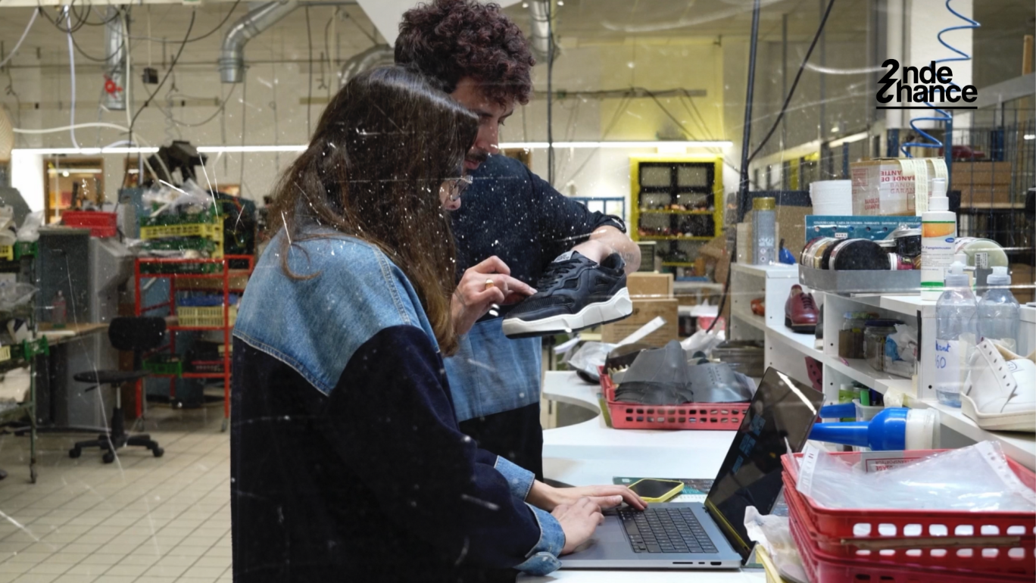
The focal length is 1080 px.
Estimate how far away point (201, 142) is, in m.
2.051
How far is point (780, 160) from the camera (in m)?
2.393
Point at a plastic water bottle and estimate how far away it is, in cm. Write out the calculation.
Location: (953, 335)
Edge pixels: (948, 404), (959, 259)
Span in pixels = sqrt((959 - 948)**2 + (404 - 259)**2) = 145 px
Physical span ~ 24.6 cm
Distance = focal length * physical span / span in pixels = 1080 * 24.6 / 145 = 183.2 cm
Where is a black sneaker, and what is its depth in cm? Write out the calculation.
Location: (572, 297)
Edge pixels: (503, 326), (625, 275)
Span in pixels = sqrt((625 - 503)**2 + (326 - 275)**2) = 132 px
Physical span ~ 24.2 cm
Distance = focal length * physical span / span in pixels = 1080 * 24.2 / 132 = 198.0 cm
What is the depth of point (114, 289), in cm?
229.9
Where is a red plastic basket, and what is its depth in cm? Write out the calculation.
Location: (672, 413)
Edge pixels: (608, 407), (743, 417)
Span in pixels = sqrt((743 - 608)**2 + (417 - 407)**2) = 135 px
Physical span ~ 31.3 cm
Distance = focal length * physical span / span in pixels = 1080 * 31.3 / 135 = 250.4 cm
